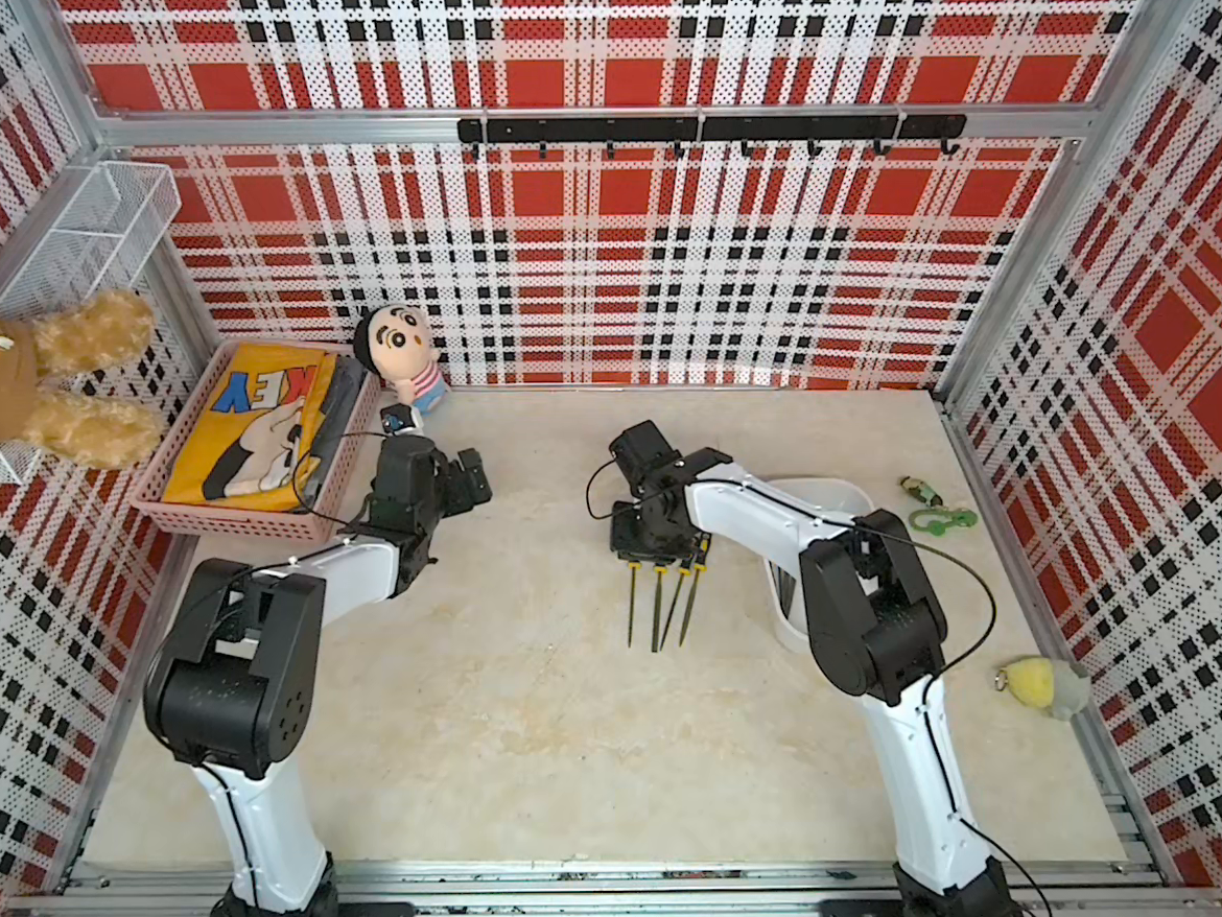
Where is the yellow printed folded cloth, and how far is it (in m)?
(254, 439), 1.087 m
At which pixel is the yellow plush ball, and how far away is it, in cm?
(1031, 678), 87.7 cm
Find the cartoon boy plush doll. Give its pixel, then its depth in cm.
(394, 338), 110.6 cm
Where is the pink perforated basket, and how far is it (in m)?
(258, 522), 1.021 m
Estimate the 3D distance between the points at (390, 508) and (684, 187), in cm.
58.2
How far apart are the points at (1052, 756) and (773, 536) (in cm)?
51.6
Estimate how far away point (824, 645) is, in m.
0.620
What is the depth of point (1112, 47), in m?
0.870
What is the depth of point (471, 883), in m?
0.816
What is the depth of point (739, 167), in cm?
99.5
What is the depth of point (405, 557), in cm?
75.2
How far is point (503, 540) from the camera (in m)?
1.066
